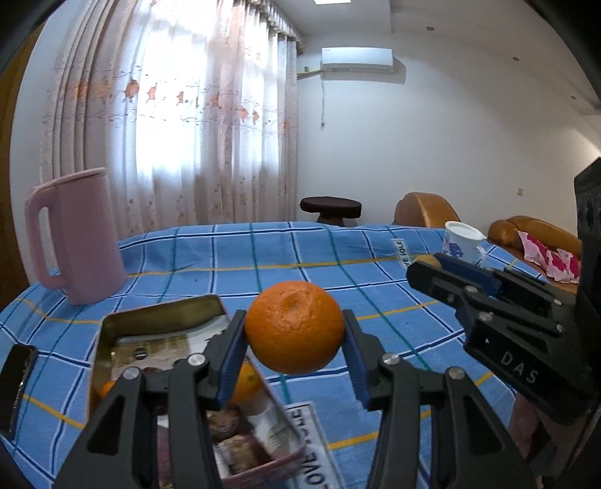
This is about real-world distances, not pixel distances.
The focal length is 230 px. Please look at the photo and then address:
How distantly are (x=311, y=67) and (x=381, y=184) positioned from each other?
1642 millimetres

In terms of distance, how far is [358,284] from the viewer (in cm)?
37.1

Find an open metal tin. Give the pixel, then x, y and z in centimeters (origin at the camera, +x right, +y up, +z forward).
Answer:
(157, 323), at (-16.1, -7.8, 23.0)

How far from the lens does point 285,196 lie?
2365 mm

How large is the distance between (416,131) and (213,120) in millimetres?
2054

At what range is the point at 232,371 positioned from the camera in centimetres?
8.0

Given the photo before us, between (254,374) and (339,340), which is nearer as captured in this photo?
(339,340)

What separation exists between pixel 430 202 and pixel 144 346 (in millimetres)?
1631

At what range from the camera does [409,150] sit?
2073 mm

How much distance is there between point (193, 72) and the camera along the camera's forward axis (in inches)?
36.88

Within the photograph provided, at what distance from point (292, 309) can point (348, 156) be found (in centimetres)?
259.0

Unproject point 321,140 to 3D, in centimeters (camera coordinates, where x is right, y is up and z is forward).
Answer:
(31.2, 132.8, 237.4)

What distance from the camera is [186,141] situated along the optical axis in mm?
1107

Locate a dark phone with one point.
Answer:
(15, 376)

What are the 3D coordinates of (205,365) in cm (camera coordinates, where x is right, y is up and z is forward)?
(-3.2, -3.9, 7.2)

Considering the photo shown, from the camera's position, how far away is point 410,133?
78.67 inches

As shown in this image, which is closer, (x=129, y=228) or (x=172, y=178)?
(x=129, y=228)

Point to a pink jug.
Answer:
(75, 233)

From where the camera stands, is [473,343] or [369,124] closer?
[473,343]

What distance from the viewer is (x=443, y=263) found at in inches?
5.53
